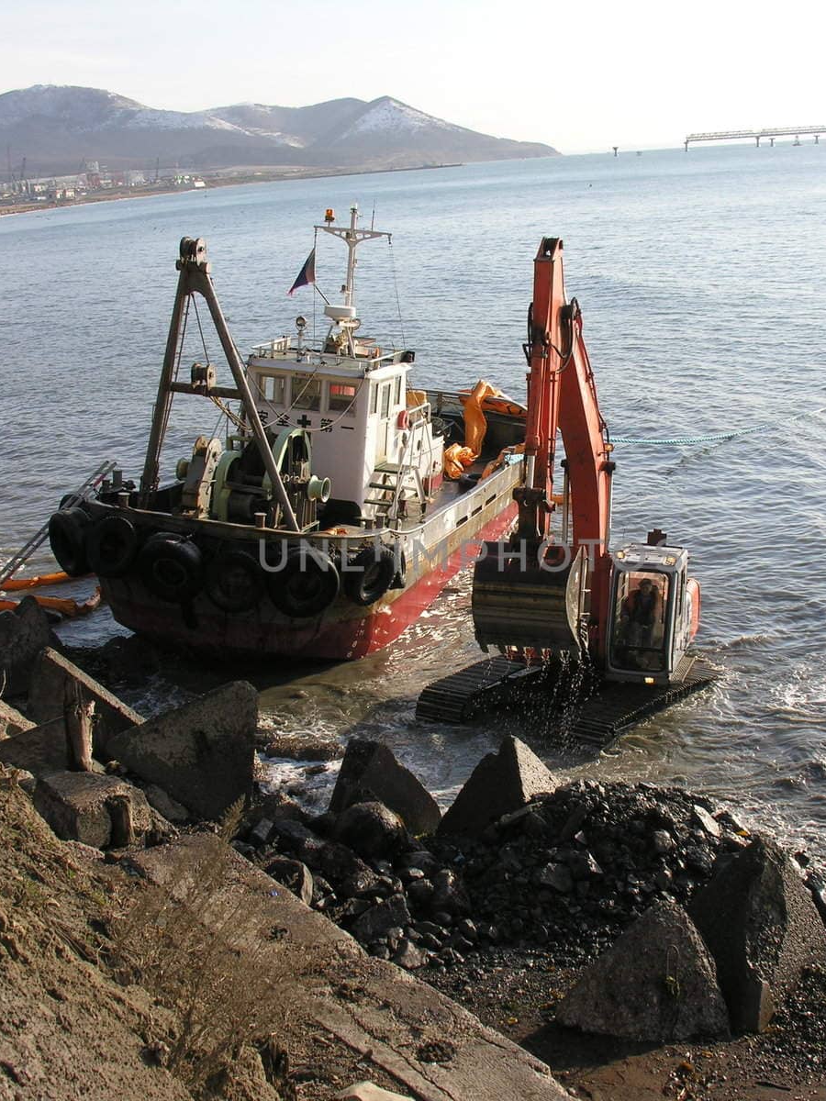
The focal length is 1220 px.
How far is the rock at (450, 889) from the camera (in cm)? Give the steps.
Edges: (450, 870), (450, 913)
Real span ≈ 31.3 cm
Span in the image = 913 - 870 = 43 px
Depth = focal length · real span / span in the image = 1220 · 31.3 / 43 = 888.0 cm
